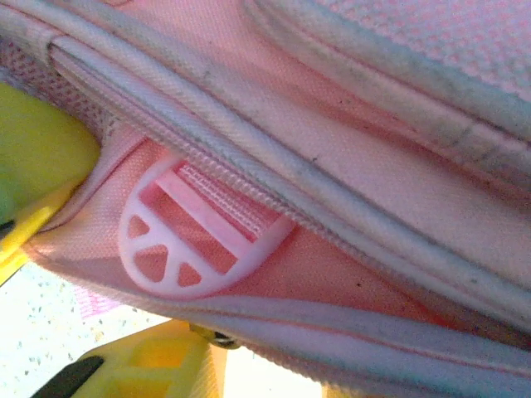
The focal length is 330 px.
how much do we shift the wrist sideways to center the fingers on the bag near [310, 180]
Answer:
right 0.7 cm
The bag — depth?
Answer:
6.2 cm
